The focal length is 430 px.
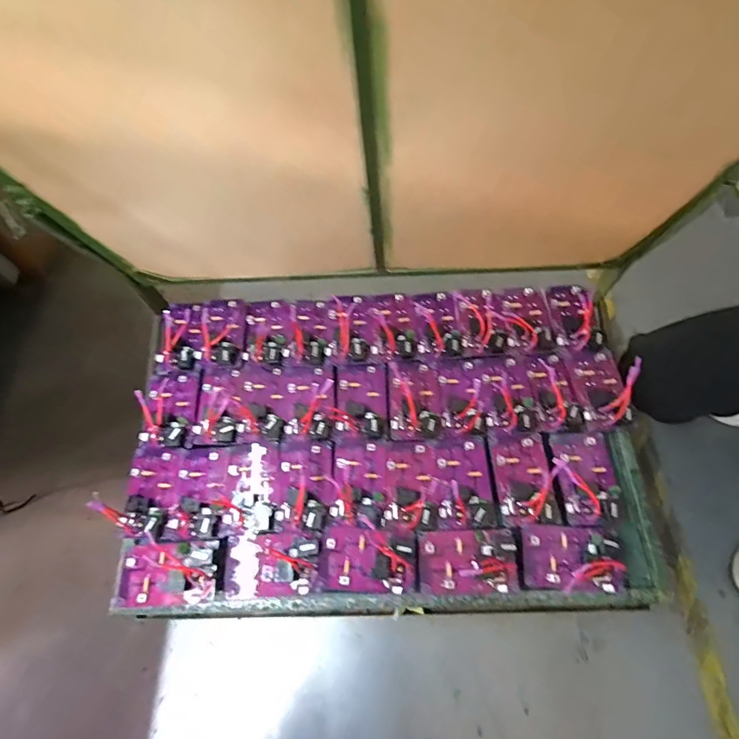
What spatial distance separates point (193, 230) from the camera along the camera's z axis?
668 millimetres

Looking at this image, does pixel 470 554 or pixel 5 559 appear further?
pixel 5 559

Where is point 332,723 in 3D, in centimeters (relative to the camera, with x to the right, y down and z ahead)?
(-6.5, 61.8, 75.2)

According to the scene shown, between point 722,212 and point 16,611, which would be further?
point 722,212

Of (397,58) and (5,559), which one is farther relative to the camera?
(5,559)

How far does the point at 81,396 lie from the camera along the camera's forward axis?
1.129 m

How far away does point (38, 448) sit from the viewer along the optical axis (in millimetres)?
1025

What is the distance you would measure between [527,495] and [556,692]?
1.338ft

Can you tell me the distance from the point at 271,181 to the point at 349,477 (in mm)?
443

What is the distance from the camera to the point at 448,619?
803mm

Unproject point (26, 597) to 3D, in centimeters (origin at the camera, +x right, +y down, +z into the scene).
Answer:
(-65.8, 43.7, 82.6)

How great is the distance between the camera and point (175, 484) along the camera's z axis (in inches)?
26.41

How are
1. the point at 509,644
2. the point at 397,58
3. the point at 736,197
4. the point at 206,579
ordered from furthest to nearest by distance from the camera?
the point at 736,197
the point at 509,644
the point at 206,579
the point at 397,58

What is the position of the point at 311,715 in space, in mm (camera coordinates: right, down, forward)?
(-102, 609, 758)

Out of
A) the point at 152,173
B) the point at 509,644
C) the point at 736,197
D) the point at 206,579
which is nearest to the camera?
the point at 152,173

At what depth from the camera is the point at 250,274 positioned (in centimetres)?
76.1

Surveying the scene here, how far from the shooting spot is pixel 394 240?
641 millimetres

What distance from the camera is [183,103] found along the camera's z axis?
1.515 ft

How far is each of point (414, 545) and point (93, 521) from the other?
26.83 inches

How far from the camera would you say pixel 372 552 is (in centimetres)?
61.6

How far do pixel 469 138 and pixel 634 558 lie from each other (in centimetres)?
64.0

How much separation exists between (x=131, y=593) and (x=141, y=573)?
0.026m

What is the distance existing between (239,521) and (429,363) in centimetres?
39.5
